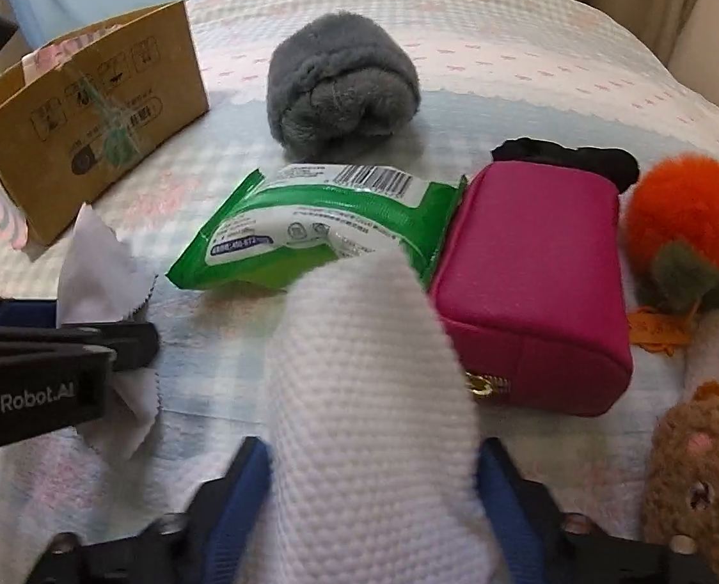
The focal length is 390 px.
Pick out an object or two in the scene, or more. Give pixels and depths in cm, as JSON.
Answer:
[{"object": "white embossed towel", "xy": [368, 420], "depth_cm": 8.9}]

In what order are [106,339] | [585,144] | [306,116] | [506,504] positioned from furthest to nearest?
[585,144], [306,116], [106,339], [506,504]

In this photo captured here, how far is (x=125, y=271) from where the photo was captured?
15.1cm

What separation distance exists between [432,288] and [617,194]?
90 mm

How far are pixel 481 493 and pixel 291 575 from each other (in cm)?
5.3

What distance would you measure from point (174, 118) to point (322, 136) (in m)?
0.13

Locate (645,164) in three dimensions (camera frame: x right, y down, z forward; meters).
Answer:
(0.199, -0.099, 0.214)

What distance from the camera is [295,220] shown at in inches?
4.88

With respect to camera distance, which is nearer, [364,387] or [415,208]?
[364,387]

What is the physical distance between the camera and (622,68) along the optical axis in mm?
357

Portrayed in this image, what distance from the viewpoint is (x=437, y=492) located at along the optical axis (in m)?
0.09

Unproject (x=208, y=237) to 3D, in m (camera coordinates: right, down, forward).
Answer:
(-0.058, -0.022, 0.144)

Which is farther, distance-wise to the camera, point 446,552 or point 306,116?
point 306,116

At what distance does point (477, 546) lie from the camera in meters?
0.08

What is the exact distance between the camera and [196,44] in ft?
1.41

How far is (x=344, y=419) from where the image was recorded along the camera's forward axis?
0.09 m

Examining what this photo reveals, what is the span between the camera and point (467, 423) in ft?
0.32

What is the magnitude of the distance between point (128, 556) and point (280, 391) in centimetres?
5.8
